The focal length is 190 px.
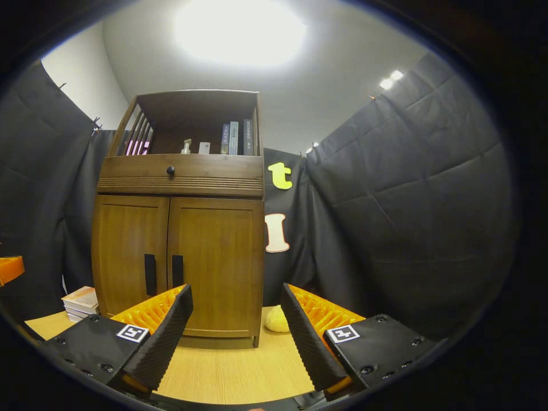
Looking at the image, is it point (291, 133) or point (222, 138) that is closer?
point (222, 138)

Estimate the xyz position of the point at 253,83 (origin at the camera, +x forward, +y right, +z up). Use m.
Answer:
(1.532, -0.139, 1.448)

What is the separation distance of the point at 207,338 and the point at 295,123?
225.3 cm

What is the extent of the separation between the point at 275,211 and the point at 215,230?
0.903 m

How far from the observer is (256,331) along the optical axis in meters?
0.478

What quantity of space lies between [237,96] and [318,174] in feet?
2.982

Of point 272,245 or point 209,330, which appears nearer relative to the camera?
point 209,330

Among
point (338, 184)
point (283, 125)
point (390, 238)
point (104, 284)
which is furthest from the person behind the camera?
point (283, 125)

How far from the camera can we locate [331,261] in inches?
41.38

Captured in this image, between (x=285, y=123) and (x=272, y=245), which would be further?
(x=285, y=123)

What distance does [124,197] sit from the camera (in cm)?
44.6

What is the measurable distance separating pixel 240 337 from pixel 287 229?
98.6 cm

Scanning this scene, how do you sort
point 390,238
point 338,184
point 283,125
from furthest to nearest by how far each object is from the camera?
point 283,125 → point 338,184 → point 390,238

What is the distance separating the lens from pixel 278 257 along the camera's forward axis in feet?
4.227

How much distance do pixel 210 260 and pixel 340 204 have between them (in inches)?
34.29

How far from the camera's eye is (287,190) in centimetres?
151.2

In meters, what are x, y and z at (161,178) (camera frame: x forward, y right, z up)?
(0.498, -0.351, 0.101)

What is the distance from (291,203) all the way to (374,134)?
86.6 cm

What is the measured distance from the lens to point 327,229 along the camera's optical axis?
117.1 cm

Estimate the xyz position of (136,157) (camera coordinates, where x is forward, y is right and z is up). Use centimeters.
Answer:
(48.7, -46.6, 19.6)

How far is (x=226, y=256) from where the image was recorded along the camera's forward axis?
0.516 meters

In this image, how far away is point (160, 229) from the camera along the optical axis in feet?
1.532

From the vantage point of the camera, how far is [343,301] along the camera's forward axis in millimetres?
868
